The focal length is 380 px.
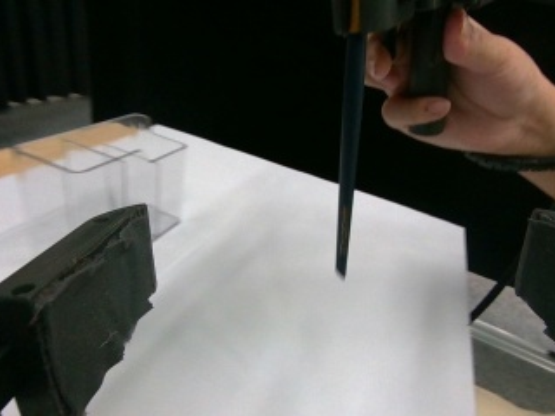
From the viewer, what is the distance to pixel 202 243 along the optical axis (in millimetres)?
382

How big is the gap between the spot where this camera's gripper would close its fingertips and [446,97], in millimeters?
177

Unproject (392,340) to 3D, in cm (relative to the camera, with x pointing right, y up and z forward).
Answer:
(9.7, -11.2, 31.0)

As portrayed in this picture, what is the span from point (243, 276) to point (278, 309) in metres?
0.05

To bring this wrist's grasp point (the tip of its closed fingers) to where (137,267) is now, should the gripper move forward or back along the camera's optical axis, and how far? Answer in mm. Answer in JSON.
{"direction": "back", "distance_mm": 27}

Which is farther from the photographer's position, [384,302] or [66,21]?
[66,21]

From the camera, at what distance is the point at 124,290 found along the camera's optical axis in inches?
3.15

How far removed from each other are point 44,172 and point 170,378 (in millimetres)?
166

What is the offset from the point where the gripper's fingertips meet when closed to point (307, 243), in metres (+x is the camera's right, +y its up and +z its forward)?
(0.017, -0.031, 0.301)

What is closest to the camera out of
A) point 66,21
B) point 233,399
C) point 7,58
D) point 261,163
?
point 233,399

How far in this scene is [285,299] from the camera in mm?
333

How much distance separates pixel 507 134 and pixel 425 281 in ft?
0.63

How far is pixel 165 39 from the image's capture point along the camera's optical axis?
1.10m

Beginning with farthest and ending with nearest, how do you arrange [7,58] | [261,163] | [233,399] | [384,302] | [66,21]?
[66,21]
[7,58]
[261,163]
[384,302]
[233,399]

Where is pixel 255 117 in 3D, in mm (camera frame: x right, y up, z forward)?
(-55, 239, 992)

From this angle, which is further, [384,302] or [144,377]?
[384,302]

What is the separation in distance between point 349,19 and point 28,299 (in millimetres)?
128

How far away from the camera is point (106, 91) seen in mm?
1362

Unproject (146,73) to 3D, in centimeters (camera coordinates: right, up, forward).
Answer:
(-40.6, 42.0, 119.7)

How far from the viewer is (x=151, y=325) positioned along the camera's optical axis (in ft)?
0.94

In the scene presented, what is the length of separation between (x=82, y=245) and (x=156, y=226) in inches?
12.13

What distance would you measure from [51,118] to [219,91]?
153.8cm

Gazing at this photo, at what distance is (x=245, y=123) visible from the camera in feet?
3.35

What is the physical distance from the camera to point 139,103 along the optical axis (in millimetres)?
1263

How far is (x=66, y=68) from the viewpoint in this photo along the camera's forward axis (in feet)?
7.62

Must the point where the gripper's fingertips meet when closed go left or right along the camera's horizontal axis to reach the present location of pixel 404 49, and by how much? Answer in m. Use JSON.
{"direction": "right", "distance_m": 0.061}
